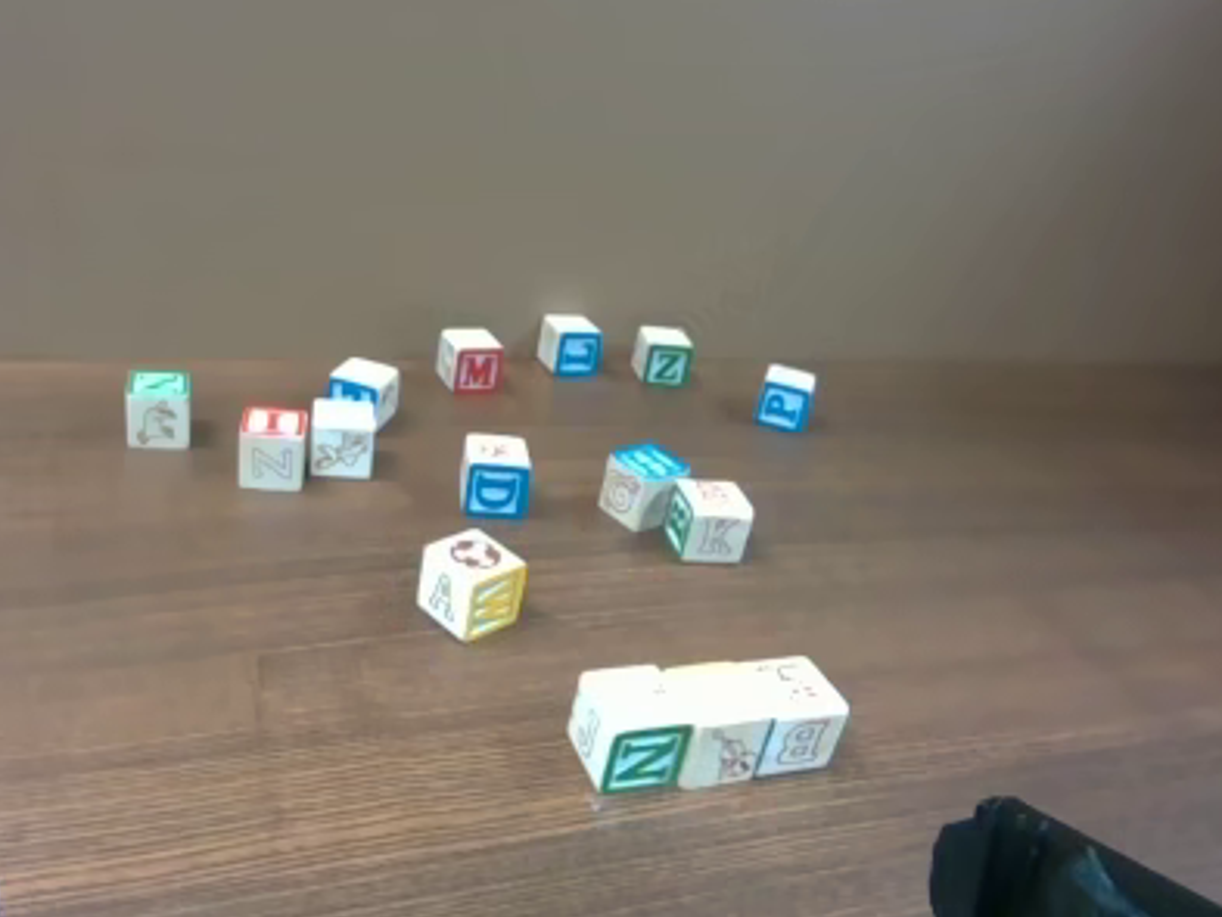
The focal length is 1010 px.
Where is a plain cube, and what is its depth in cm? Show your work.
Pixel: (343, 418)
Edges: (340, 478), (344, 403)
Size in pixels = √((344 − 340)² + (478 − 403)²) = 75 px
Actual size ≈ 3.7 cm
Distance from the camera = focal length × actual size / size in pixels = 1010 × 3.7 / 75 = 49.8 cm
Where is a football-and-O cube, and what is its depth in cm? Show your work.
Pixel: (275, 430)
Edges: (275, 408), (275, 489)
Size in pixels = 489 − 408 = 81 px
Actual size ≈ 3.9 cm
Distance from the camera = focal length × actual size / size in pixels = 1010 × 3.9 / 81 = 48.6 cm
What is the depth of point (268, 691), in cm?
36.3
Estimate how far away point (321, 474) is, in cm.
50.2
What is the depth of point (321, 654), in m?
0.38
